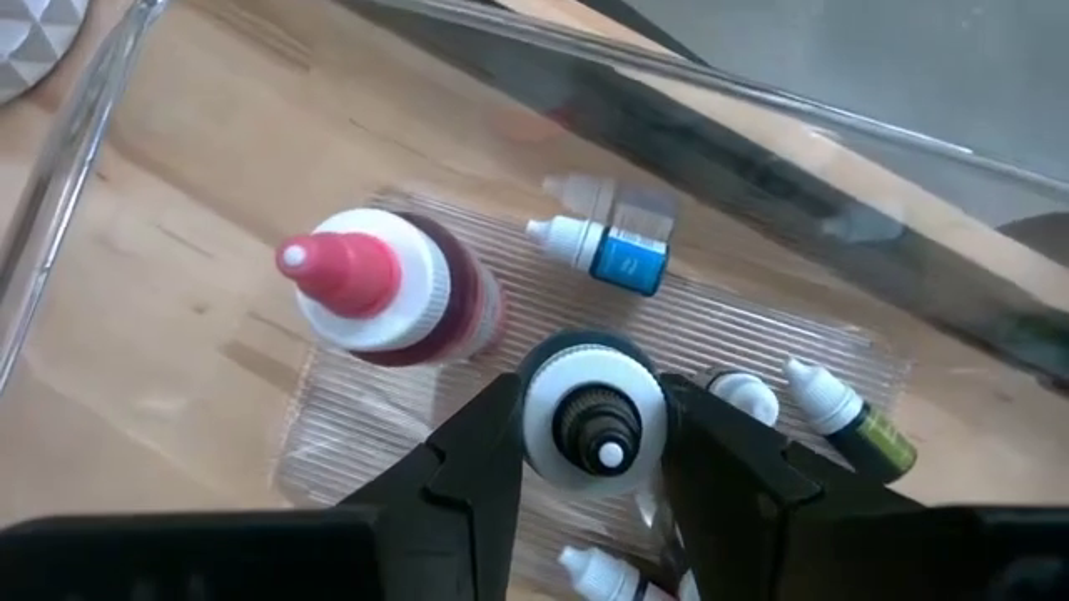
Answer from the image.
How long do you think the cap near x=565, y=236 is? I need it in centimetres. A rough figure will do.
3 cm
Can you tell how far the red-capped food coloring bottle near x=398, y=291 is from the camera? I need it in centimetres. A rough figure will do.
10 cm
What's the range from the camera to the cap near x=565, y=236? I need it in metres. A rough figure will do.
0.18 m
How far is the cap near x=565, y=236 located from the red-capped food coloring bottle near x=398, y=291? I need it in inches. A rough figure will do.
4 in
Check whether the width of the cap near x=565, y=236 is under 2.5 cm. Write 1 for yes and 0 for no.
1
